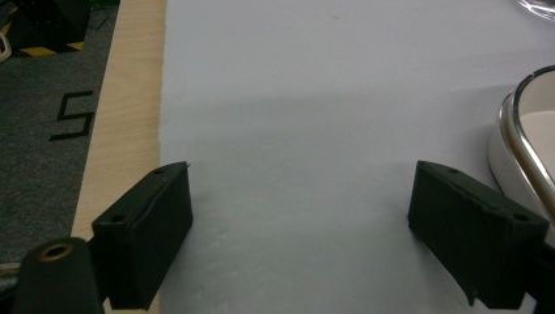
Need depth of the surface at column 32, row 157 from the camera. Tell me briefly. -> I'd estimate 85.5cm.
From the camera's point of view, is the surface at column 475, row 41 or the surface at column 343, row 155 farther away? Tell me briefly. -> The farther one is the surface at column 475, row 41.
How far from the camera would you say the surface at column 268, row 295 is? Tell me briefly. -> Roughly 8.0cm from the viewpoint.
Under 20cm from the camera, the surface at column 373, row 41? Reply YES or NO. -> YES
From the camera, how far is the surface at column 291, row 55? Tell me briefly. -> Its depth is about 14.0cm.
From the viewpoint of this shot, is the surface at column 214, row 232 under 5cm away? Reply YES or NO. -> NO
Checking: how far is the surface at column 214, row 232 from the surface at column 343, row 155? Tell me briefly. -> My estimate is 5.2cm.
